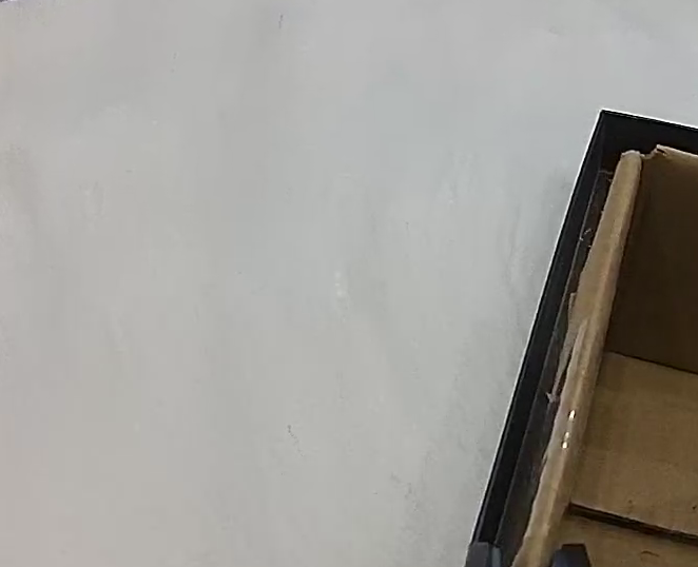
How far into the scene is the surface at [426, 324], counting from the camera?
Approximately 11.5 in.
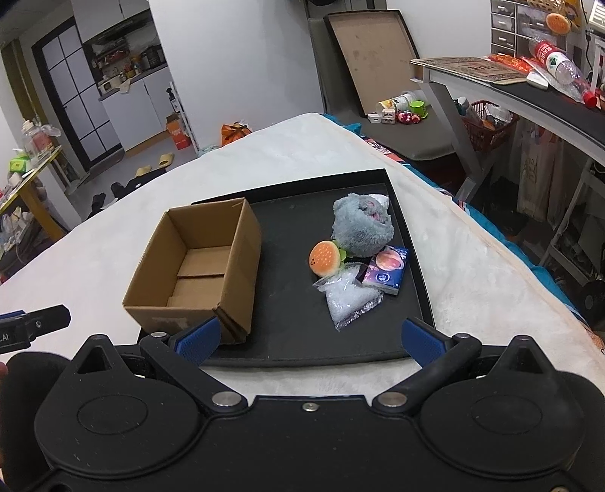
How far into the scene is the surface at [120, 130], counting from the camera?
Approximately 77.5 in.
